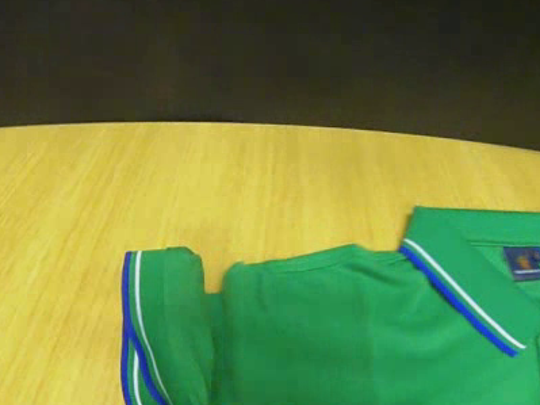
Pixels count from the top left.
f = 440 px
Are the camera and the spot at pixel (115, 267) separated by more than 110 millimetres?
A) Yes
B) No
A)
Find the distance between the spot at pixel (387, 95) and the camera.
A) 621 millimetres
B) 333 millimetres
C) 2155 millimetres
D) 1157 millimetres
B)
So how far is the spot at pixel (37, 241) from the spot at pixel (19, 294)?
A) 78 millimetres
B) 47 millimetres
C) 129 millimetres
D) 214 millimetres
B)
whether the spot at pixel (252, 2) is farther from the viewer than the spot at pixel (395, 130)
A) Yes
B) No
B)
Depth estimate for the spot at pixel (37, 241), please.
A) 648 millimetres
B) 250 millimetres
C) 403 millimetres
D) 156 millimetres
B)
